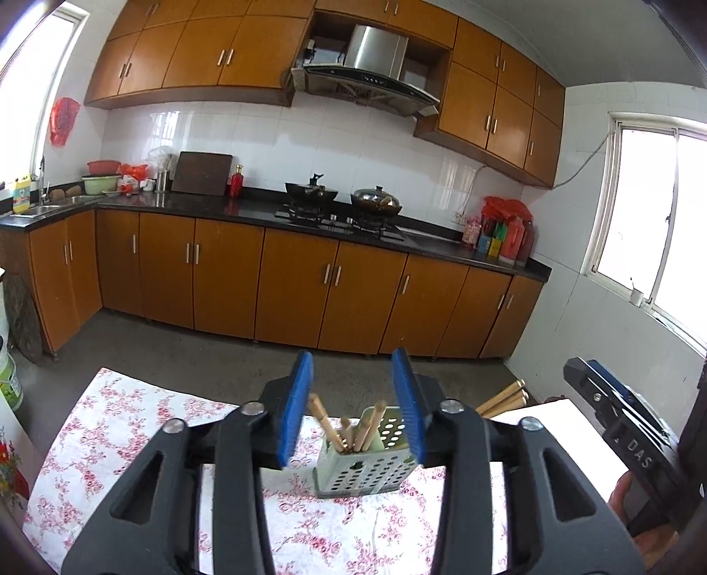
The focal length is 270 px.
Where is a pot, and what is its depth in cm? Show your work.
Position in the image: (376, 202)
Endpoints: (350, 194), (401, 206)
Size in the image = √((401 − 350)² + (206 − 194)²) = 52 px
Actual size ≈ 30.1 cm
Distance = focal length × actual size ÷ size in the image = 270 × 30.1 ÷ 52 = 156.3 cm
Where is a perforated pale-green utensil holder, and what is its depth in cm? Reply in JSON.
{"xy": [379, 470], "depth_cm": 27.2}
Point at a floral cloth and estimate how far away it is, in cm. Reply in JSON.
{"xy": [406, 515], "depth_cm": 27.6}
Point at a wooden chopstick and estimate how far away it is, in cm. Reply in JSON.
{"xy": [315, 406], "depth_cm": 16.7}
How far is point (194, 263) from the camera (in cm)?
123.4
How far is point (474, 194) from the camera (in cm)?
188.7
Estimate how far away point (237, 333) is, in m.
1.44
